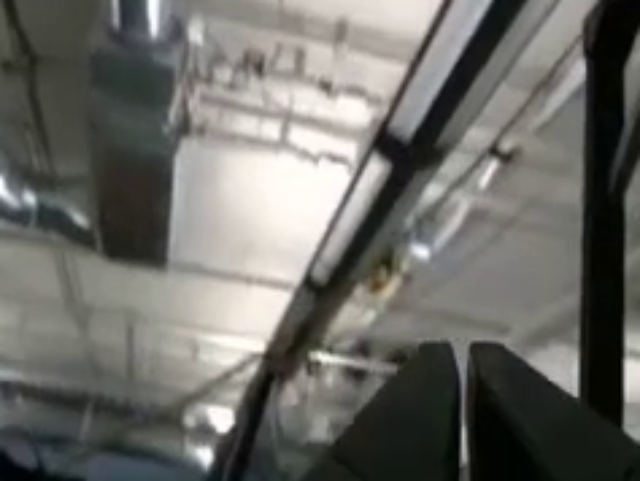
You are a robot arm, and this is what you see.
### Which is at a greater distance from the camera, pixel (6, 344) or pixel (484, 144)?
Pixel (6, 344).

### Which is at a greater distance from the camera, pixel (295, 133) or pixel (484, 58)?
Pixel (295, 133).

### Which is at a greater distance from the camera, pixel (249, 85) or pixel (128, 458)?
Pixel (128, 458).

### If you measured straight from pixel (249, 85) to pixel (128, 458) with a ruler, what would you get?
4.02 m.

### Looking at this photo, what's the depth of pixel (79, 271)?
5.25 m.

